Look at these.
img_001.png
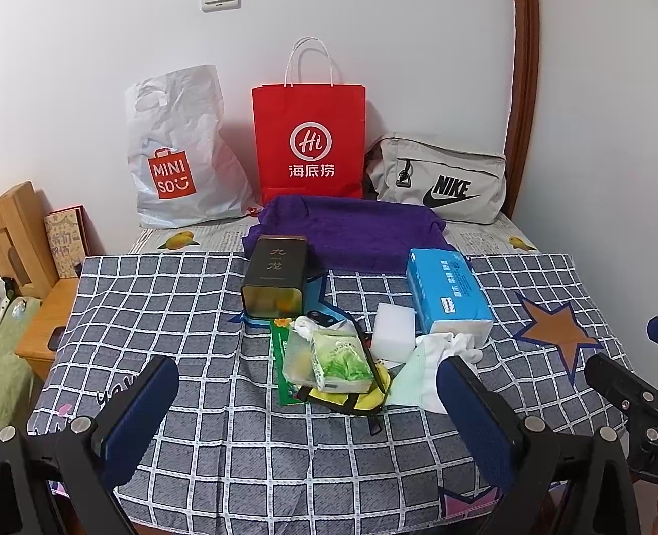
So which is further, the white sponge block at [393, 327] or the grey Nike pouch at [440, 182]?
the grey Nike pouch
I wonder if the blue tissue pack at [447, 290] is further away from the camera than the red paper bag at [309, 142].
no
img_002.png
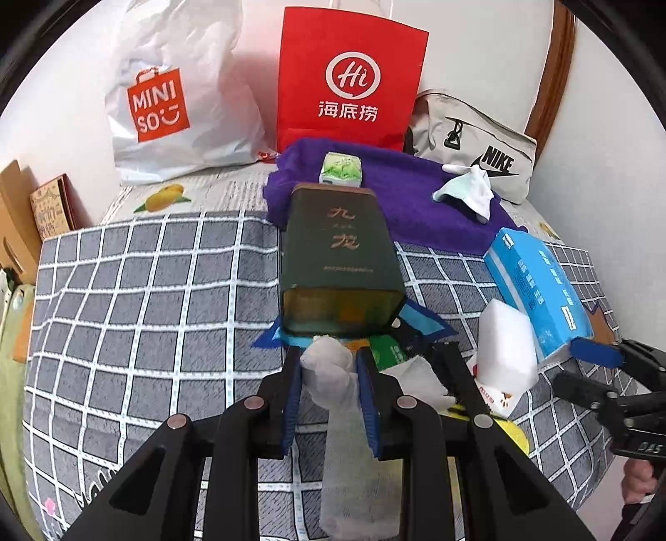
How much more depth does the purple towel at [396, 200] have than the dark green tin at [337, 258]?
0.168 m
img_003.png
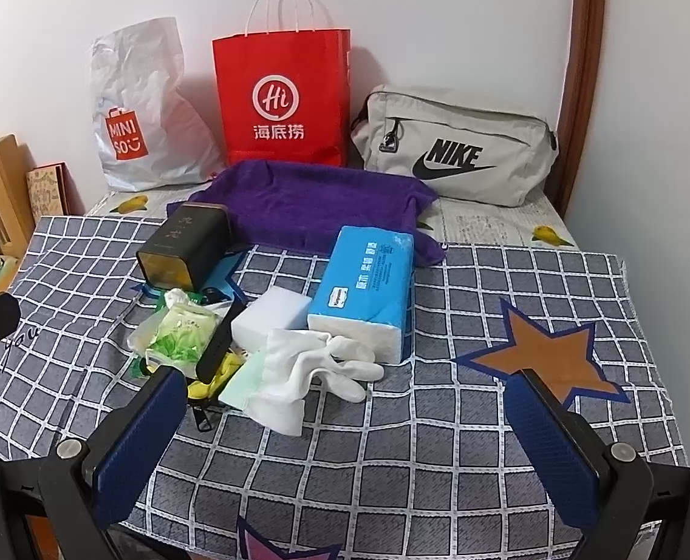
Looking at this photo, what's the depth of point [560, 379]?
0.327 m
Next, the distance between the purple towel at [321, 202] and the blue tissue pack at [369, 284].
0.280 m
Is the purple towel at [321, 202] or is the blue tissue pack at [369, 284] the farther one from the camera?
the purple towel
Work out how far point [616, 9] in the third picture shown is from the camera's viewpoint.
0.425 m
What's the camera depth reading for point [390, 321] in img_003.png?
0.335 m
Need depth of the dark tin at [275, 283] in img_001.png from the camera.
0.383 m
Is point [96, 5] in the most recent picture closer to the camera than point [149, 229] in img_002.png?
no
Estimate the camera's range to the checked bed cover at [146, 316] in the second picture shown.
0.176 m
